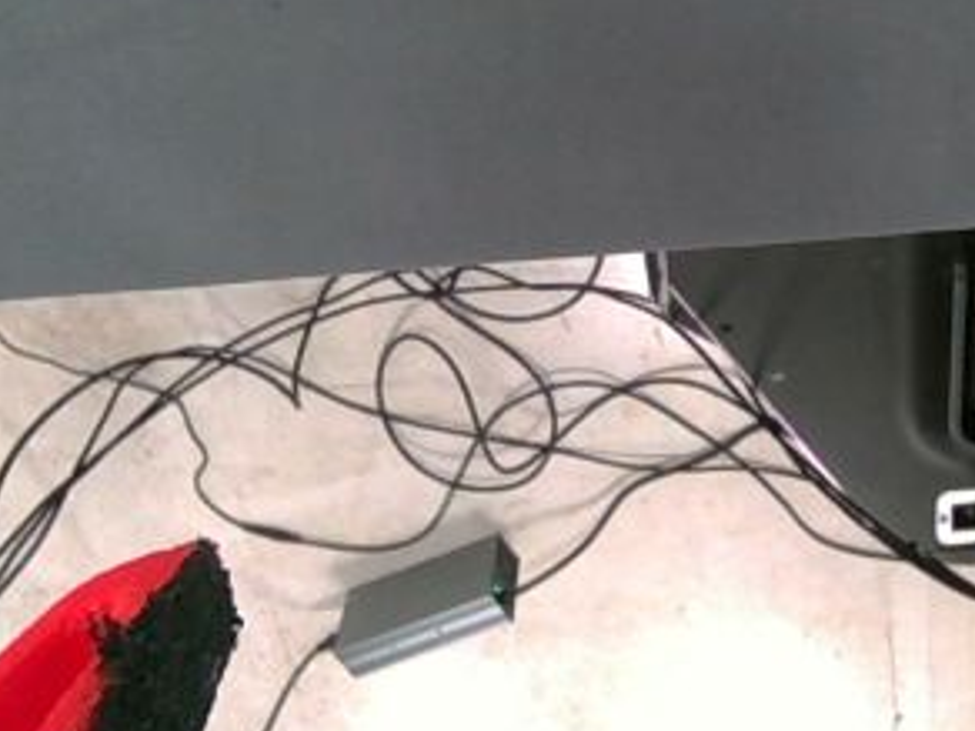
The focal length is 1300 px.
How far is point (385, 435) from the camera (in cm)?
139.3
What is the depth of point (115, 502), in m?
1.44
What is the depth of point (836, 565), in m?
1.52
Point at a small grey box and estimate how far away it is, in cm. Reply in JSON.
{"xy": [445, 599], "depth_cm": 142.7}
